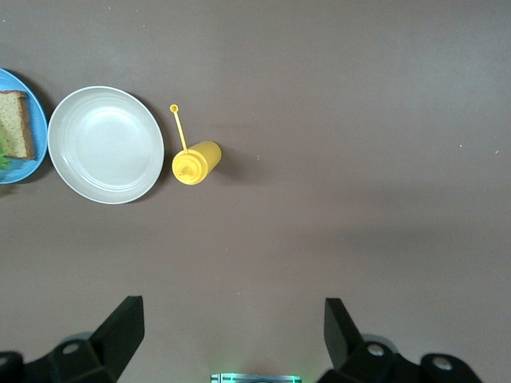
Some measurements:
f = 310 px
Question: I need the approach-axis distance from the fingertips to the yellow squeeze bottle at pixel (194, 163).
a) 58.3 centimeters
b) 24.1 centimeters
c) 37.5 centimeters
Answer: b

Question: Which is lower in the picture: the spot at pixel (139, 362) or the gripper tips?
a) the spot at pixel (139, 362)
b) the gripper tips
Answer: a

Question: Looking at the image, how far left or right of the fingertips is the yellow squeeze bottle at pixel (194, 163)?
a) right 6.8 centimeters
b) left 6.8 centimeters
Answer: b

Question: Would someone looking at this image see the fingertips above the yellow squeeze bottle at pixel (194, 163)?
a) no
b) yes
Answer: a

